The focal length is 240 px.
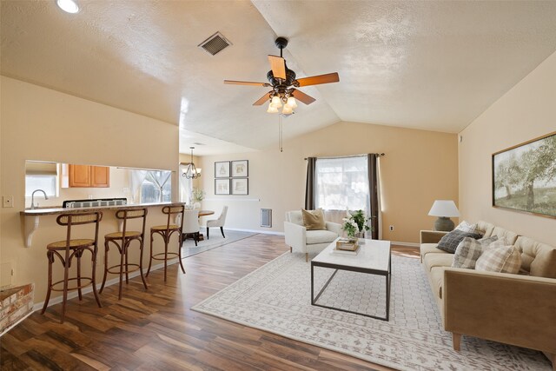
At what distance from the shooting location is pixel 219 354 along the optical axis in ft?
6.18

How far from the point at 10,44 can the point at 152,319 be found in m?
2.75

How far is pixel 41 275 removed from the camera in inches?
104

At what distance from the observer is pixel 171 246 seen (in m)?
4.18

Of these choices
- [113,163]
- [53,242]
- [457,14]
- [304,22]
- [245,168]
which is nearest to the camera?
[457,14]

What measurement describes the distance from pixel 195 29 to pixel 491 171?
4015 mm

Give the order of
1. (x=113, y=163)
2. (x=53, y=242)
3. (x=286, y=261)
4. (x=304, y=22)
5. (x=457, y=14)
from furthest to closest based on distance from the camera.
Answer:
(x=286, y=261) → (x=113, y=163) → (x=53, y=242) → (x=304, y=22) → (x=457, y=14)

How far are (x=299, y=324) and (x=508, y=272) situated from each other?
1.78 metres

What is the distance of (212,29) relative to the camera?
7.41 ft

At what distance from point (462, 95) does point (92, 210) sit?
4.89m

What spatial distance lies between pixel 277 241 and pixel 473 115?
14.6ft

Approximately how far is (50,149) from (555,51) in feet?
16.3

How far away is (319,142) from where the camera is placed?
6.21 metres

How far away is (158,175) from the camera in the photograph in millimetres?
4105

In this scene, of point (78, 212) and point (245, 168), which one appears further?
point (245, 168)

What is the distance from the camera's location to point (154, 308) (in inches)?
104

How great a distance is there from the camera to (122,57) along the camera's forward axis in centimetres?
240

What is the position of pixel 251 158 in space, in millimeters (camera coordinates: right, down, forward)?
(-799, -812, 7199)

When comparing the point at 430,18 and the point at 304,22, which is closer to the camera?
the point at 430,18

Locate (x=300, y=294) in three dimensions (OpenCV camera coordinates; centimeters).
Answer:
(27, 133, 293)

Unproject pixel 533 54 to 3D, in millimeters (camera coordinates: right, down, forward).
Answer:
(2209, -1133, 2062)

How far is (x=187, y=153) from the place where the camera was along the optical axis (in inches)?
298

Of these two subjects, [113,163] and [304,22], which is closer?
[304,22]
